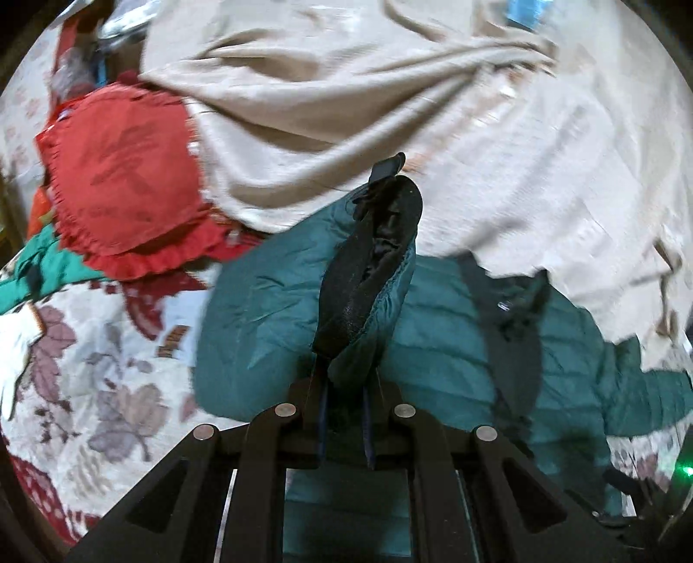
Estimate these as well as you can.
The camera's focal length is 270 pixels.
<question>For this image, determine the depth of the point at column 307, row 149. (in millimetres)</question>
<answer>365 mm.</answer>
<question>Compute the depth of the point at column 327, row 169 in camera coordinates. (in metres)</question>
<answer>The point at column 327, row 169 sits about 0.334 m away.</answer>
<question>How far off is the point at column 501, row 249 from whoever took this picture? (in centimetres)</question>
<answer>Close to 36.0 cm.</answer>
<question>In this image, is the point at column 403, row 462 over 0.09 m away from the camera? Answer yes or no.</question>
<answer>no</answer>
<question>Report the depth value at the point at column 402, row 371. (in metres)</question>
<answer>0.280 m or so.</answer>
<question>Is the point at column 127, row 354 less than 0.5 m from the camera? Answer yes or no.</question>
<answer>yes</answer>
